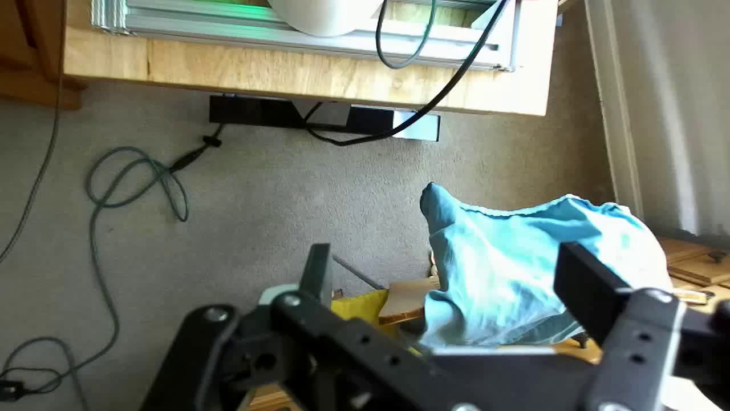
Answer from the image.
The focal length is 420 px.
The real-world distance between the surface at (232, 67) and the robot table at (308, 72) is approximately 89 mm.
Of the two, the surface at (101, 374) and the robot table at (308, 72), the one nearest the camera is the robot table at (308, 72).
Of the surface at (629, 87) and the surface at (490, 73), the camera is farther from the surface at (629, 87).
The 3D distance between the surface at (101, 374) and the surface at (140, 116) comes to 619 mm.
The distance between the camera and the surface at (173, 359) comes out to 93 mm.
